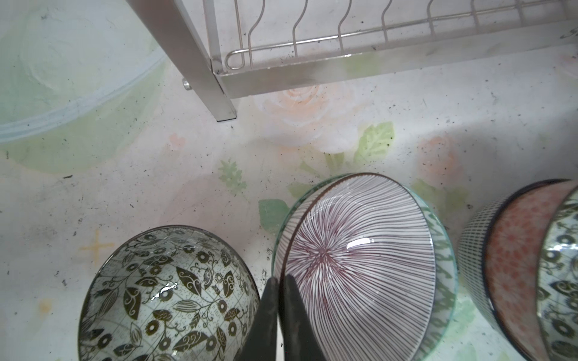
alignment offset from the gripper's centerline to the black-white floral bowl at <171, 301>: Left by 9.2 cm and down by 8.0 cm.
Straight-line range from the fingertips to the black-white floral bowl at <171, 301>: 13.1 cm.
